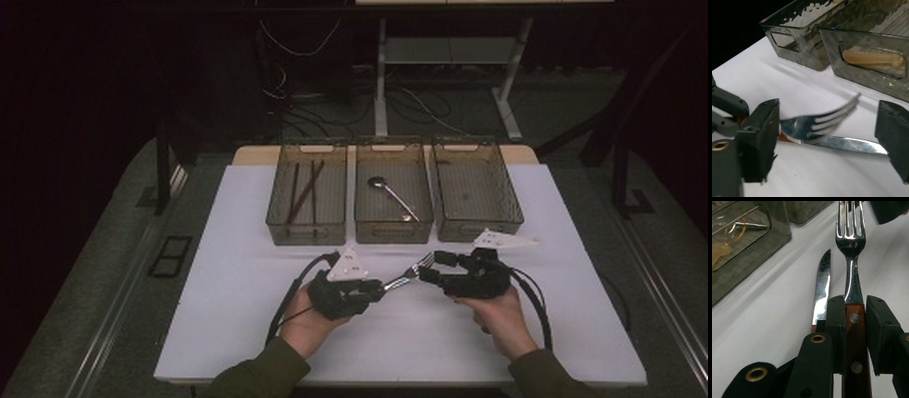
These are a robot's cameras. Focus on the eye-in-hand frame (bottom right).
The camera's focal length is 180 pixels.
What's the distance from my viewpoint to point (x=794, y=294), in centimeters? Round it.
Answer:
Around 20 centimeters.
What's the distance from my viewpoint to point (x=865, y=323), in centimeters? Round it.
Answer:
Around 9 centimeters.
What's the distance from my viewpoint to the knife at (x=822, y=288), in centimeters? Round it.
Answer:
Around 20 centimeters.
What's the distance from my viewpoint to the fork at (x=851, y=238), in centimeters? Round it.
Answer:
Around 13 centimeters.
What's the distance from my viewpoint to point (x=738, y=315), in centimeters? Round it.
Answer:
Around 19 centimeters.
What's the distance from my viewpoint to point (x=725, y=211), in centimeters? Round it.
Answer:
Around 16 centimeters.
